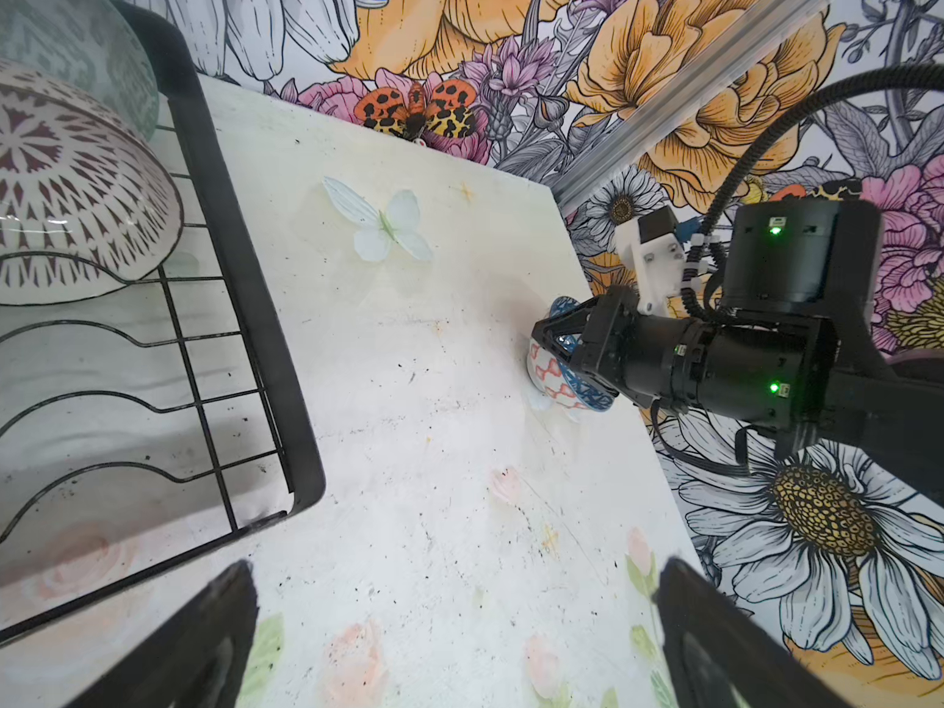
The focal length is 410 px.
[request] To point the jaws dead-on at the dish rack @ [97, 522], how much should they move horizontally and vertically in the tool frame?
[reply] The sideways and vertical offset from the gripper's axis to the dish rack @ [97, 522] is 17.2 centimetres left and 6.6 centimetres down.
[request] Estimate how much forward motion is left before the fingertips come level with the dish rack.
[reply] The forward offset of the dish rack from the gripper's fingertips along the gripper's axis is 7.8 centimetres.
